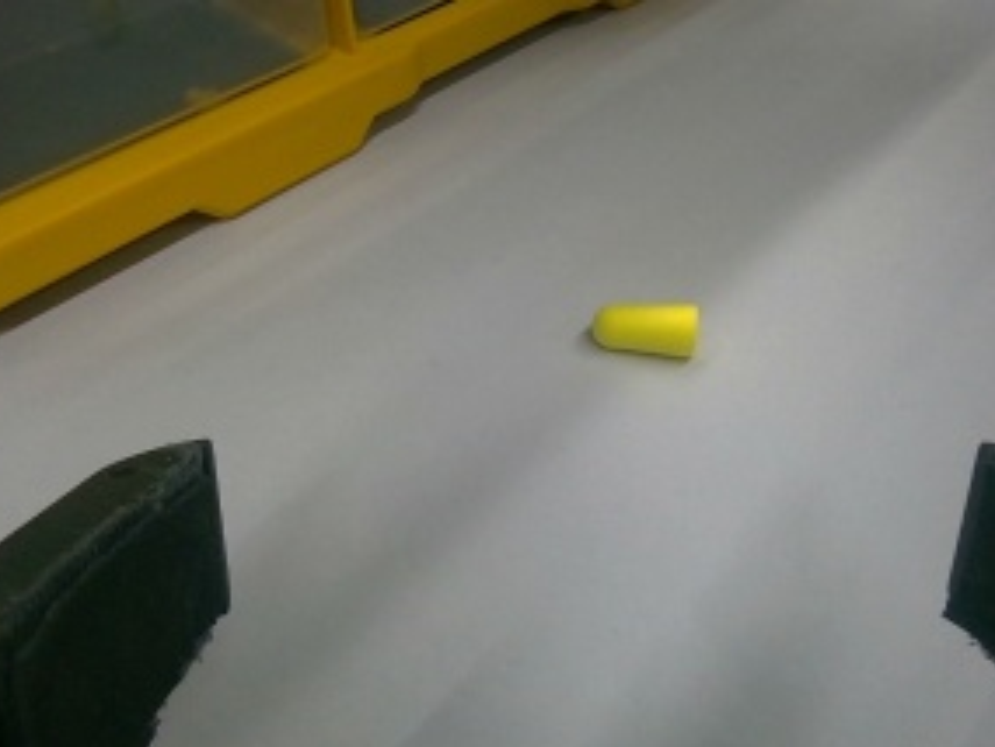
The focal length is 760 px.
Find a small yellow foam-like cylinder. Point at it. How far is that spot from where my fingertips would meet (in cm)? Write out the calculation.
Where the fingertips would meet: pixel (584, 469), depth ~ 11.4 cm
Small yellow foam-like cylinder: pixel (637, 326), depth ~ 18.0 cm
Forward = object depth - fingertip depth = 18.0 - 11.4 = 6.6 cm
Right of the fingertips ~ 1.8 cm
Down from the fingertips ~ -2.9 cm
Distance = sqrt(forward**2 + right**2 + down**2) = sqrt(6.6**2 + 1.8**2 + (-2.9)**2) = 7.4 cm
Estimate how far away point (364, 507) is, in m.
0.160
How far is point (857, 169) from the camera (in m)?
0.241
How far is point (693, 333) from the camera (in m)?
0.178
